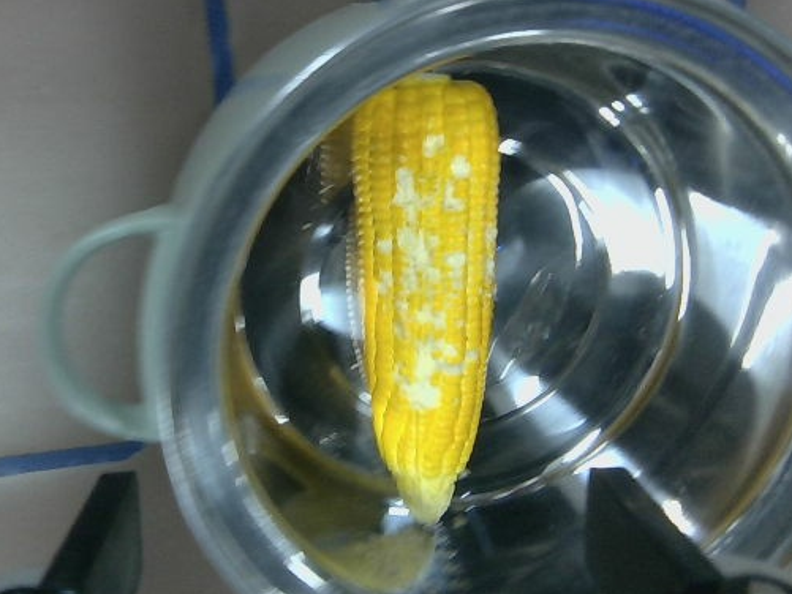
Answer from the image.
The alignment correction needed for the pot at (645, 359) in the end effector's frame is 15.0 cm right and 2.5 cm down.
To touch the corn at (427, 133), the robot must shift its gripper 3.4 cm right, 7.9 cm up and 11.4 cm forward.
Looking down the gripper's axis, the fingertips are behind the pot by 18.0 cm.
